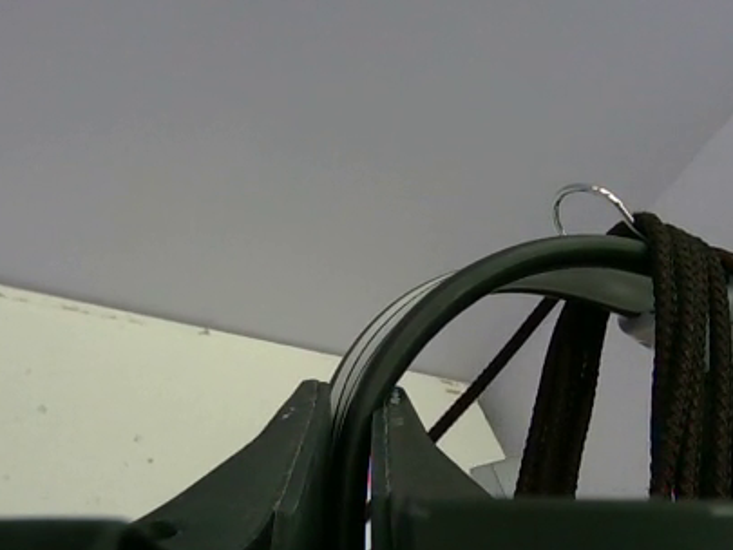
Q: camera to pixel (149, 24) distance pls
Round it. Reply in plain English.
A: The range from the camera to pixel (149, 24) is 25 in.
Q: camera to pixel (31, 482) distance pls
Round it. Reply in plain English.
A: The range from the camera to pixel (31, 482) is 23 in.
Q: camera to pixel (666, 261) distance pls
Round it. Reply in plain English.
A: The range from the camera to pixel (666, 261) is 6 in.
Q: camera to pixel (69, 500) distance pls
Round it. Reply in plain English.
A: The range from the camera to pixel (69, 500) is 23 in.
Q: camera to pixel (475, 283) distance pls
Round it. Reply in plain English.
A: The range from the camera to pixel (475, 283) is 6 in.
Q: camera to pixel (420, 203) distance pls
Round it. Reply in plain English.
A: The range from the camera to pixel (420, 203) is 33 in.
